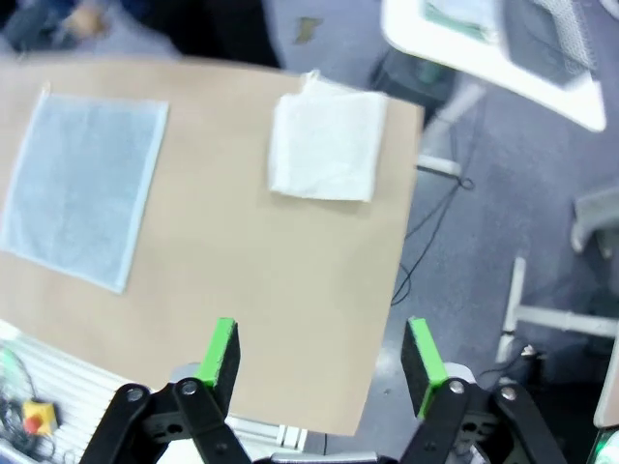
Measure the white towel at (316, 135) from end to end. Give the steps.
True span ≈ 18.0 cm
Edges: (272, 128), (379, 146)
Span in the image = sqrt((379 - 272)^2 + (146 - 128)^2) = 109 px
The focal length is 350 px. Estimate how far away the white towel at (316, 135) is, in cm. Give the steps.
Depth = focal length * true span / span in the image = 350 * 18.0 / 109 = 57.8 cm
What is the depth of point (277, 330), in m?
0.547
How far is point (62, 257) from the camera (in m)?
0.532
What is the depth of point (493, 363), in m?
1.459
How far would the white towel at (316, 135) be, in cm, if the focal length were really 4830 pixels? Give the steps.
Depth = focal length * true span / span in the image = 4830 * 18.0 / 109 = 797.6 cm
